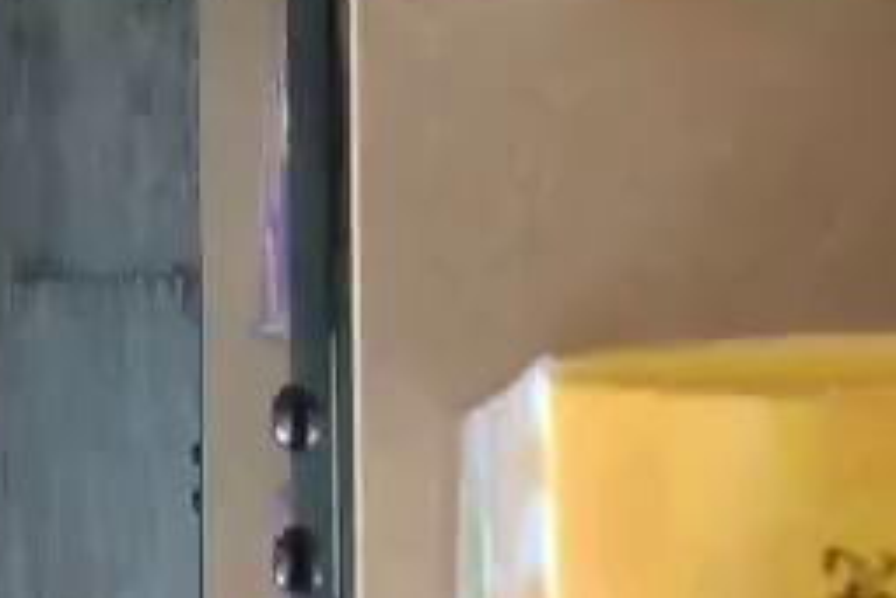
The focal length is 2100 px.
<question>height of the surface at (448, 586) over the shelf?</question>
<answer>around 0.000 m</answer>
